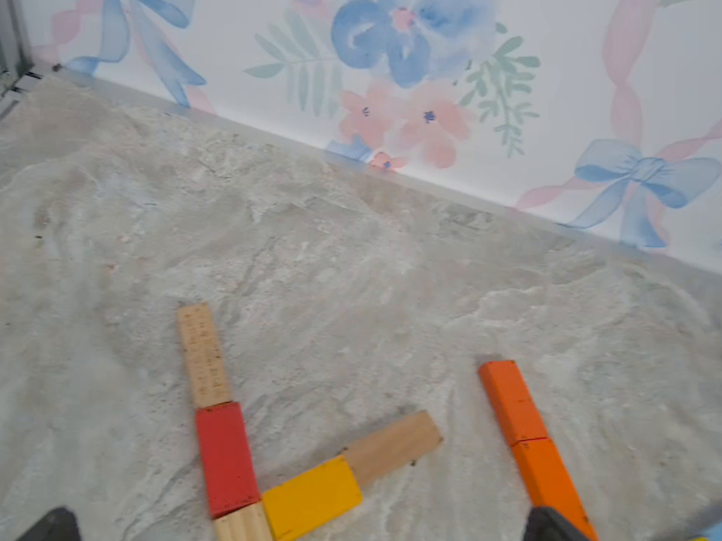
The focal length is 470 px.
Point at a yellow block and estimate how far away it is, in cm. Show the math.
Location: (311, 499)
Endpoints: (268, 521), (355, 478)
Apparent span = sqrt((355 - 268)^2 + (521 - 478)^2) = 97 px
True span ≈ 5.9 cm
Depth = focal length * true span / apparent span = 470 * 5.9 / 97 = 28.6 cm
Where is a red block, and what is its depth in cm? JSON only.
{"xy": [227, 460], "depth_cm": 29.2}
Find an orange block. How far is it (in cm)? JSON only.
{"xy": [509, 396], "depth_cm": 36.6}
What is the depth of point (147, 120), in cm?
48.4
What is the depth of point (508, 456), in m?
0.353
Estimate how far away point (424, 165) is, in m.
0.546
